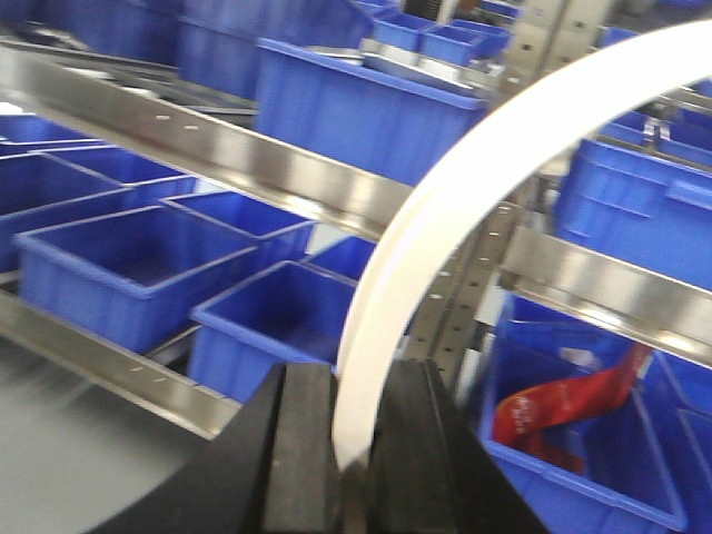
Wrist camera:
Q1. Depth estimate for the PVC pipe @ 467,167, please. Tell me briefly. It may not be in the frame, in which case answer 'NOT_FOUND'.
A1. Depth: 8.6 cm.

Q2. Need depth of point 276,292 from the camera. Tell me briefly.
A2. 145.6 cm from the camera.

